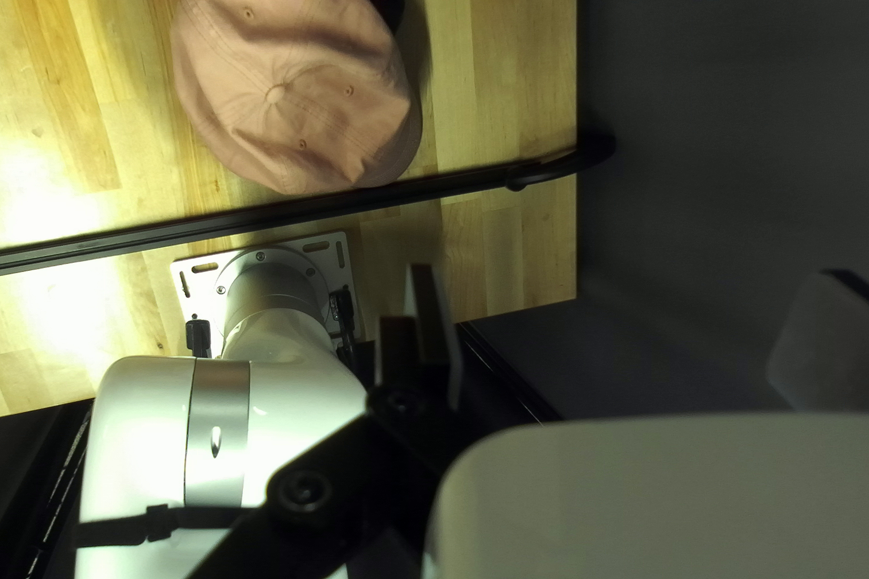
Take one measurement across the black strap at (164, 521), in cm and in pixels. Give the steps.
Physical size ≈ 9.6 cm
Endpoints: (76, 538), (240, 507)
Apparent size = √((240 - 76)² + (538 - 507)²) = 167 px
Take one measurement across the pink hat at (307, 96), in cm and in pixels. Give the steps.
Physical size ≈ 19.0 cm
Endpoints: (179, 96), (415, 96)
Apparent size = 415 - 179 = 236 px
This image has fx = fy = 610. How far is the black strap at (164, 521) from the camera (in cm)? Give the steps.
Distance = focal length · physical size / apparent size = 610 · 9.6 / 167 = 35.1 cm
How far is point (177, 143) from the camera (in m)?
0.600
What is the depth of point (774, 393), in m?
0.486
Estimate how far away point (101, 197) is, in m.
0.608
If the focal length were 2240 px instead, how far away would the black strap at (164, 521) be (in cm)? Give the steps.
Distance = focal length · physical size / apparent size = 2240 · 9.6 / 167 = 128.8 cm
